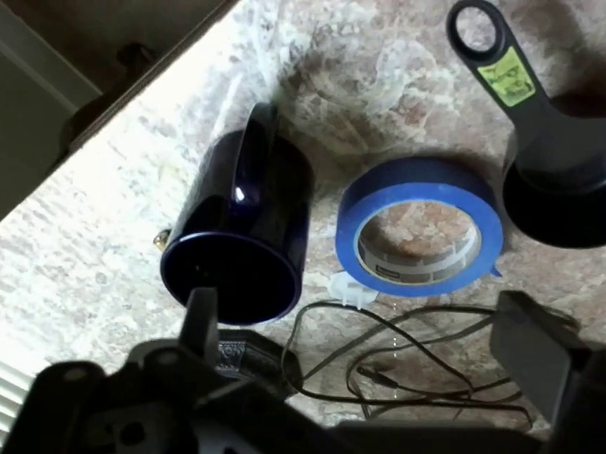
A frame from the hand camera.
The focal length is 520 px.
- A mislabeled point sits on the black mug although it was supposed to mark the blue tape roll. Is the mistake an offset to the left or right?
= left
- Which side should I shove the black measuring cup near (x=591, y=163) from, right or left, so it slides out of the frame across the more distant side edge?
= right
- Which edge should a side-to-side scan start from, right or left, if the blue tape roll is meant to come ahead of the black mug?
= right
